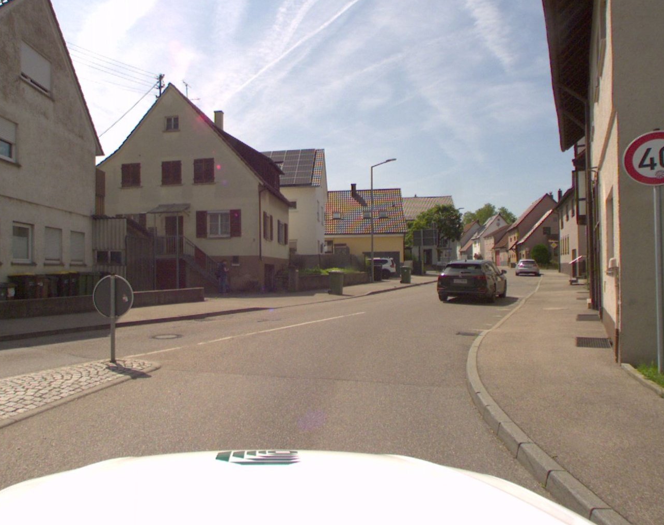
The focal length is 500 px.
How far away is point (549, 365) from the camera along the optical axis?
7.11 metres

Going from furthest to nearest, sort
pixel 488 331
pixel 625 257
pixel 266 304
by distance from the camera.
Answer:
pixel 266 304 > pixel 488 331 > pixel 625 257

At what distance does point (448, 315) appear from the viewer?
13864mm

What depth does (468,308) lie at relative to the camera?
52.3ft

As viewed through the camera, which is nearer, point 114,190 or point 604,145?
point 604,145

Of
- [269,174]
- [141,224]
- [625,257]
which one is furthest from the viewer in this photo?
[269,174]

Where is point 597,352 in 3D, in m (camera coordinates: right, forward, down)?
(3.66, 7.91, 1.27)

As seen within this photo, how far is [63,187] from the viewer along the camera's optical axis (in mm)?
16966

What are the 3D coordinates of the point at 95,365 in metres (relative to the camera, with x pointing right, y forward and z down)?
(-3.23, 6.34, 1.37)

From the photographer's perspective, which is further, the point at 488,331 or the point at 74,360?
the point at 488,331

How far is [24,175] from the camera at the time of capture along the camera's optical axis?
14.4 m

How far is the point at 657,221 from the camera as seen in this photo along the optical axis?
6765mm

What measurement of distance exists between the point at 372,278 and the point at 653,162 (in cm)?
2730

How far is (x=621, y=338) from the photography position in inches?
276

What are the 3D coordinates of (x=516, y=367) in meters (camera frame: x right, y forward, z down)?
(2.27, 6.94, 1.33)

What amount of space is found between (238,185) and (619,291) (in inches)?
771

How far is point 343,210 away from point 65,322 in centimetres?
4059

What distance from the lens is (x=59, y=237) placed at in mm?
16878

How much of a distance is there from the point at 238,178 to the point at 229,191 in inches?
31.1

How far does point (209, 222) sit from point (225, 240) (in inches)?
50.0

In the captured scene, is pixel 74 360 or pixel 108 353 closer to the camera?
pixel 74 360

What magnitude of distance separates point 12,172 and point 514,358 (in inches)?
560

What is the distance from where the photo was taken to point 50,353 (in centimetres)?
771
